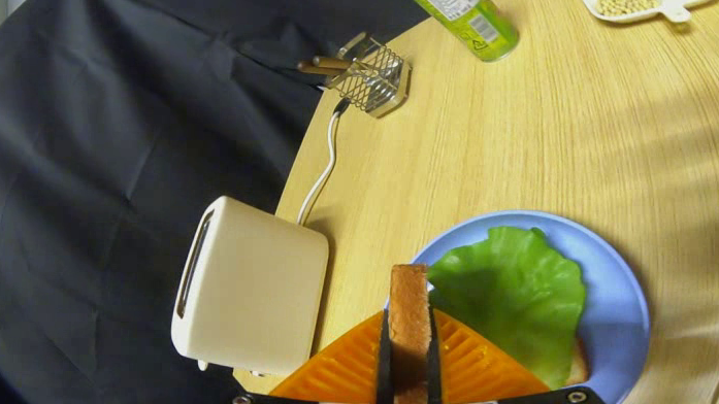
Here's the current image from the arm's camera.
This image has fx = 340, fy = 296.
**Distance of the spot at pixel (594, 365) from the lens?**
0.138 m

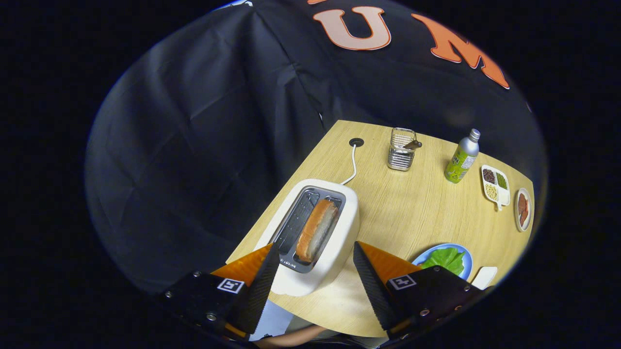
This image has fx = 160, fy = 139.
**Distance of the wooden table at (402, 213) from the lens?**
0.356 m

